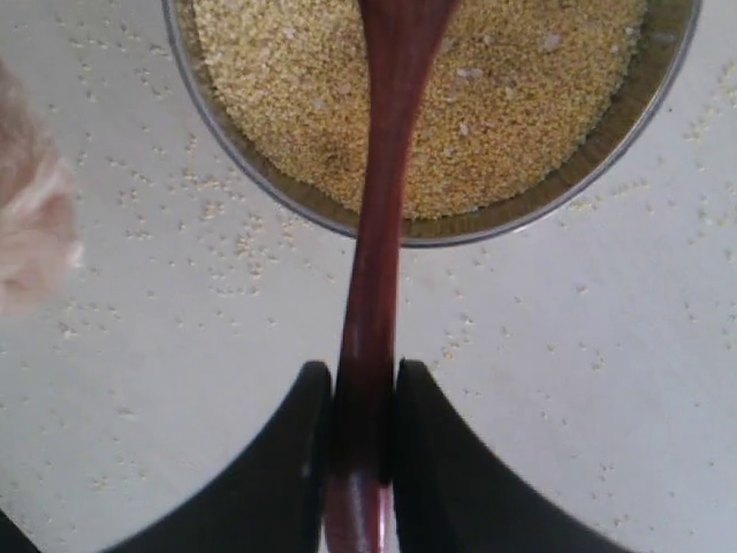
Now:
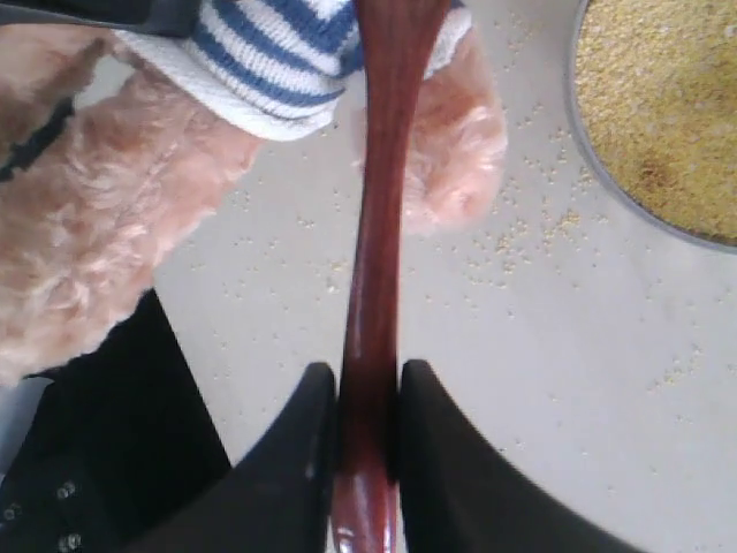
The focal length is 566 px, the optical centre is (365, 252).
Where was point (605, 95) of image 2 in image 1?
[249, 72]
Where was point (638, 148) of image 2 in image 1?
[310, 131]
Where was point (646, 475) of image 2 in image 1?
hidden
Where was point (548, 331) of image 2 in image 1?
[315, 331]
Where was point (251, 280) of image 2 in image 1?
out of view
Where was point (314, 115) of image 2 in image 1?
out of view
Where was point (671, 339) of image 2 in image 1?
[441, 314]
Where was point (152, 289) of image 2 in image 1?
out of view
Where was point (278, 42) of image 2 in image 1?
out of view
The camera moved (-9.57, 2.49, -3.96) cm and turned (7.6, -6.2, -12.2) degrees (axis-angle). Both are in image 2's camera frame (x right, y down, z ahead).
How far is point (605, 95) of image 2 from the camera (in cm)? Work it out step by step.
Same point in image 1: (249, 72)
Lens distortion: small
Without the rotation = (249, 72) rotated by (-7.6, 6.2, 12.2) degrees = (345, 140)
Disparity in x = 345 - 605 = -260 px
Pixels from centre = 345 - 365 = -20 px
Depth = (focal length * move right - pixels from centre * move ahead) / disparity = (566 * (-9.57) - (-20) * (-3.96)) / (-260) = (-5416.62 - 79.2) / (-260) = -5495.82 / (-260) = 21.1 cm
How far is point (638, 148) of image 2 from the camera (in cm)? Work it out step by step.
Same point in image 1: (310, 131)
Lens distortion: small
Without the rotation = (310, 131) rotated by (-7.6, 6.2, 12.2) degrees = (390, 205)
Disparity in x = 390 - 638 = -248 px
Pixels from centre = 390 - 365 = 25 px
Depth = (focal length * move right - pixels from centre * move ahead) / disparity = (566 * (-9.57) - 25 * (-3.96)) / (-248) = (-5416.62 - (-99)) / (-248) = -5317.62 / (-248) = 21.4 cm
